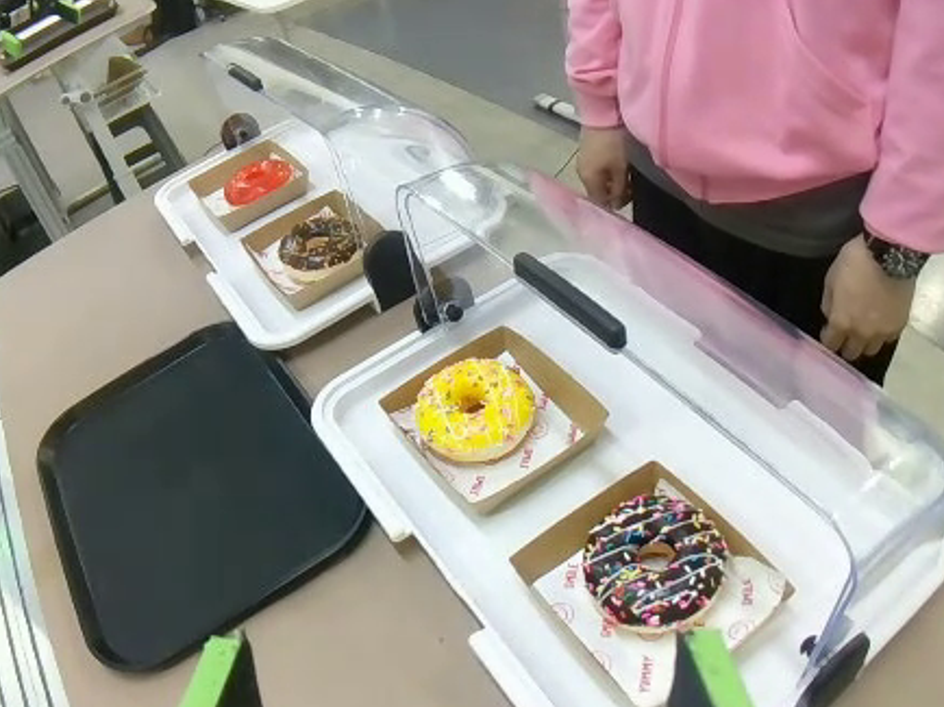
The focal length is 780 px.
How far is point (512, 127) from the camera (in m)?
2.582
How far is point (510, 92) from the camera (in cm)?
275.8
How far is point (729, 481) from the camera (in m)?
0.538
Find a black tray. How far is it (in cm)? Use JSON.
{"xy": [199, 499], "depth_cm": 65.8}
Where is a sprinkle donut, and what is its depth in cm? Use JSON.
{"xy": [657, 553], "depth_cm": 47.7}
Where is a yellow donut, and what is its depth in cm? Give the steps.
Pixel: (473, 412)
Endpoints: (416, 411), (533, 411)
Span in pixels = 533 - 416 = 117 px
True span ≈ 9.2 cm
Distance = focal length * true span / span in pixels = 780 * 9.2 / 117 = 61.3 cm
